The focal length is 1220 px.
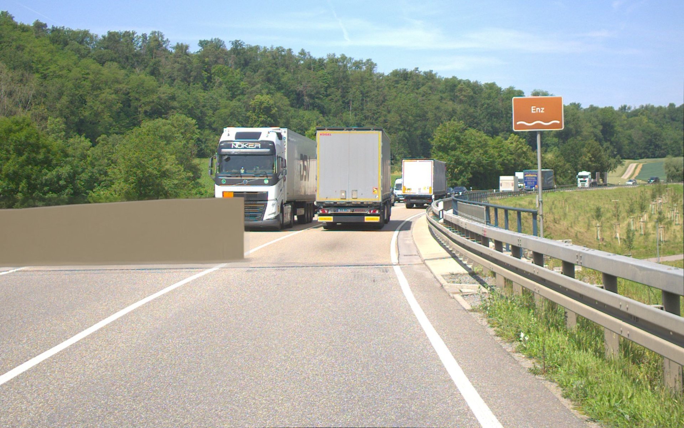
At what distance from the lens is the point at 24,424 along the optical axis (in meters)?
7.85

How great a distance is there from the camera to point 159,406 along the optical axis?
334 inches

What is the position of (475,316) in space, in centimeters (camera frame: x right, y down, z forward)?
(166, 129, 1497)

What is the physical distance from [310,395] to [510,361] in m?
2.61

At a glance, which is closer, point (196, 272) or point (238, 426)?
point (238, 426)

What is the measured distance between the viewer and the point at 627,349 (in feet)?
35.4

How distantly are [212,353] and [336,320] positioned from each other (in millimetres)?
3069

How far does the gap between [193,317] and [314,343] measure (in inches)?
111

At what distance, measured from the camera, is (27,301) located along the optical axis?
1636 cm

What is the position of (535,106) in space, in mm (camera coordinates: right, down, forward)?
(3498, -1842, 21846)

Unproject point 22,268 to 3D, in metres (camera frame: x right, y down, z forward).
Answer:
(-6.01, 1.11, 23.18)

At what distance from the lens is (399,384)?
969 cm

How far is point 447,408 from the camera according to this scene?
8.65 m

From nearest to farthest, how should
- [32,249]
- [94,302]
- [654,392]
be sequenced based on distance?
[654,392], [94,302], [32,249]

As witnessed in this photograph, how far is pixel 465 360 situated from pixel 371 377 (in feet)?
4.32

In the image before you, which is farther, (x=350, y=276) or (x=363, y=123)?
(x=363, y=123)

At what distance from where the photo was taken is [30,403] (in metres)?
8.69

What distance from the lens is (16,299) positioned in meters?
16.5

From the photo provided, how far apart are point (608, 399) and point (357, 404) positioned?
1.76m

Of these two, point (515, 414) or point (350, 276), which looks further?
point (350, 276)

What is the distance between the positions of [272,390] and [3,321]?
5.63 meters

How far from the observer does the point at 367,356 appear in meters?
11.3

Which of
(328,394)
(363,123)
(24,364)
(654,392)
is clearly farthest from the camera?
(363,123)
